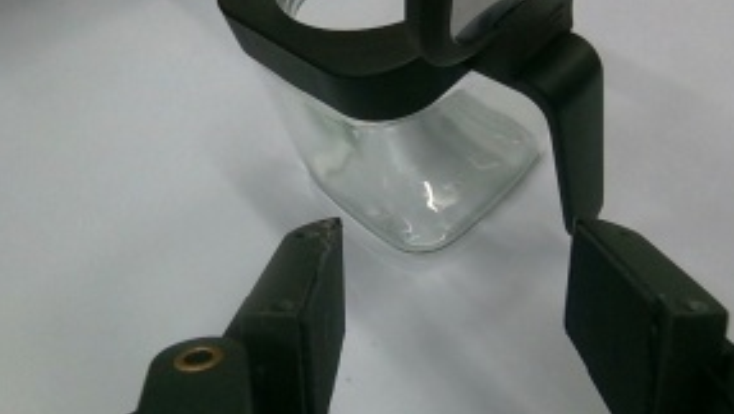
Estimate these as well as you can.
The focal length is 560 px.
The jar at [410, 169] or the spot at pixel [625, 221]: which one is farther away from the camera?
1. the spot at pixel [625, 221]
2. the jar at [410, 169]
2

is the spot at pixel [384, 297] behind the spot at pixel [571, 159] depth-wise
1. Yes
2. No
1

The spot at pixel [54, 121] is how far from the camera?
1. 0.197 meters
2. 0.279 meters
2

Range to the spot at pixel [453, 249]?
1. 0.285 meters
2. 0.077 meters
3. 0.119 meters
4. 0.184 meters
4

